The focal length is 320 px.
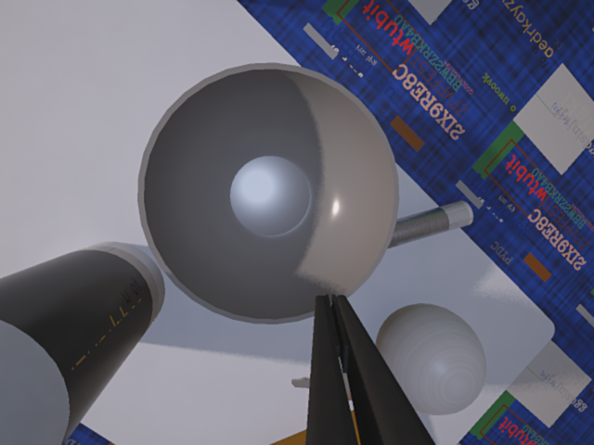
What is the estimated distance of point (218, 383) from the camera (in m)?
0.228

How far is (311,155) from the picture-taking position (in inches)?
8.27

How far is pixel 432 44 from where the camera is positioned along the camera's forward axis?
22.0cm

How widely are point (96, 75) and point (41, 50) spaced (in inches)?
1.28

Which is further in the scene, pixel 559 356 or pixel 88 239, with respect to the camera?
pixel 559 356

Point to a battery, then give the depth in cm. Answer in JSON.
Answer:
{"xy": [431, 222], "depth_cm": 21.5}

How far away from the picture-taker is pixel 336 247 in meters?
0.205

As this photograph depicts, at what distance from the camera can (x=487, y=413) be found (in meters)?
0.263

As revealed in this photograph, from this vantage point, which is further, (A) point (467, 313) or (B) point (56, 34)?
(A) point (467, 313)

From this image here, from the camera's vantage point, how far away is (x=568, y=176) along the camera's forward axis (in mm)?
246

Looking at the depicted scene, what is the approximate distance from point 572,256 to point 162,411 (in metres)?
0.337

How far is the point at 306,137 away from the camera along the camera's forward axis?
20.3 cm

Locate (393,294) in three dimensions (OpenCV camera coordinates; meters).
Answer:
(0.072, 0.054, 0.238)

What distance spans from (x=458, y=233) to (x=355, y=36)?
0.159 m

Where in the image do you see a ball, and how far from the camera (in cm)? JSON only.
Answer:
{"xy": [433, 358], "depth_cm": 17.9}

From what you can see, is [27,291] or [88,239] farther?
[88,239]

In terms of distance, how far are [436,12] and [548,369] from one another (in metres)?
0.296

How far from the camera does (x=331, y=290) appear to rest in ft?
0.608

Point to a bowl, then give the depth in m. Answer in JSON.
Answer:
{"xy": [267, 192], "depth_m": 0.212}

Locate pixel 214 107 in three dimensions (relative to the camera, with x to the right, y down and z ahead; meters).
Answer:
(-0.045, -0.064, 0.174)
